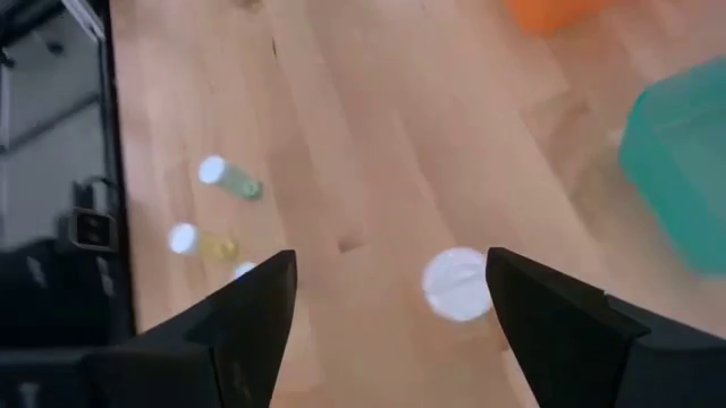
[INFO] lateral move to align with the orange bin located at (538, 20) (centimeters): right: 14
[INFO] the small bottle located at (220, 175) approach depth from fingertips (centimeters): 21
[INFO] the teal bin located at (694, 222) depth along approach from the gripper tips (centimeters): 10
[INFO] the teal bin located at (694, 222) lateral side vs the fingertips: right
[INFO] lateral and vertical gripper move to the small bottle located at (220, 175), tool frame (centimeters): left: 13, then down: 3
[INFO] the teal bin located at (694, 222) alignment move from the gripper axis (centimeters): right: 19, then down: 3
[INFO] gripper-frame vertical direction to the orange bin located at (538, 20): up
